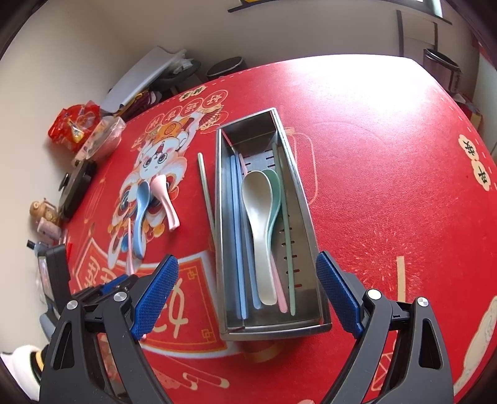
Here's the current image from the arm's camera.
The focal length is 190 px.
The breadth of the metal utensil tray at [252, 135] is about 0.09 m.
